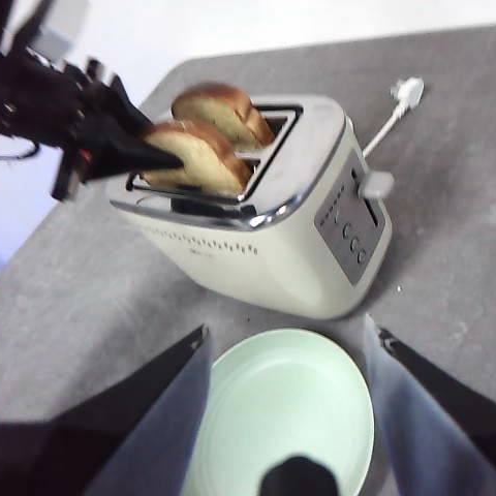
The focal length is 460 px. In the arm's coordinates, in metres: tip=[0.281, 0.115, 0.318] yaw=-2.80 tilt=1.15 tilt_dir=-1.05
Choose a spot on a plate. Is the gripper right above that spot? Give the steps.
Plate: at (293, 397)
Spot straight below the gripper: below the image
Gap right in the image ≈ -0.113 m
Gap up in the image ≈ 0.138 m
Image right, in the arm's axes = (cos(yaw), sin(yaw)) = (cos(-2.80), sin(-2.80)) = (-0.942, -0.335)
Image up, in the arm's axes = (-sin(yaw), cos(yaw)) = (0.335, -0.942)
Move = gap right * image right + gap up * image up = -0.113 * (-0.942, -0.335) + 0.138 * (0.335, -0.942) = (0.153, -0.092) m
New position = tip + move = (0.281, 0.115) + (0.153, -0.092) = (0.434, 0.023) m
Distance to move = sqrt(0.153^2 + (-0.092)^2) = 0.179 m
Lined up (within 0.02 m)? 0.179 >= 0.02, so no
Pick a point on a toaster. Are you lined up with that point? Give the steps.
Toaster: at (274, 259)
Spot straight below the gripper: below the image
Gap right in the image ≈ -0.081 m
Gap up in the image ≈ 0.198 m
Image right, in the arm's axes = (cos(yaw), sin(yaw)) = (cos(-2.80), sin(-2.80)) = (-0.942, -0.335)
Image up, in the arm's axes = (-sin(yaw), cos(yaw)) = (0.335, -0.942)
Move = gap right * image right + gap up * image up = -0.081 * (-0.942, -0.335) + 0.198 * (0.335, -0.942) = (0.143, -0.159) m
New position = tip + move = (0.281, 0.115) + (0.143, -0.159) = (0.424, -0.044) m
Distance to move = sqrt(0.143^2 + (-0.159)^2) = 0.214 m
Lined up (within 0.02 m)? 0.214 >= 0.02, so no
